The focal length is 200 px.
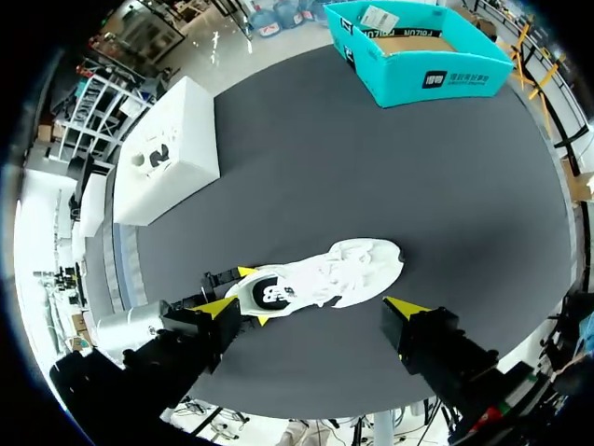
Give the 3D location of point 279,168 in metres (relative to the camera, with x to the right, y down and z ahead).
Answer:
(-0.038, -0.114, 0.399)

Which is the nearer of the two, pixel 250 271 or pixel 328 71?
pixel 250 271

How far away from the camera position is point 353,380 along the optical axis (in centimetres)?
30.9

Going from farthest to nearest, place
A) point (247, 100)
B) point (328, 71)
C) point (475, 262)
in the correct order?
point (247, 100) > point (328, 71) > point (475, 262)

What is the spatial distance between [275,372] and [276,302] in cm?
21.0

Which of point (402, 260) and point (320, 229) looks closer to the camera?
point (402, 260)

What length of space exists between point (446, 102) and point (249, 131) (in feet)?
1.605

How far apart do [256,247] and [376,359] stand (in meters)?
0.344

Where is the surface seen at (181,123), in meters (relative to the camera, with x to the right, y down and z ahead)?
(-0.251, -0.212, 0.327)

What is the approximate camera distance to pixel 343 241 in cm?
34.2

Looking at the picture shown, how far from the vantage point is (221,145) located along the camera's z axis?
0.456 m

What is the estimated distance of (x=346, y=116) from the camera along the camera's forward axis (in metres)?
0.366

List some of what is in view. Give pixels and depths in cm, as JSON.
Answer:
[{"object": "shoe", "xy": [324, 275], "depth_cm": 27.1}]

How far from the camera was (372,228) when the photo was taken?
33.4 cm

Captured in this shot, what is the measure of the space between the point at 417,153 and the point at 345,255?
25.4 cm

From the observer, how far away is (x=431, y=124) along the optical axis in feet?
1.012

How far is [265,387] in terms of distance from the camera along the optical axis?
1.198 feet

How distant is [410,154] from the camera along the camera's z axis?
1.053 feet
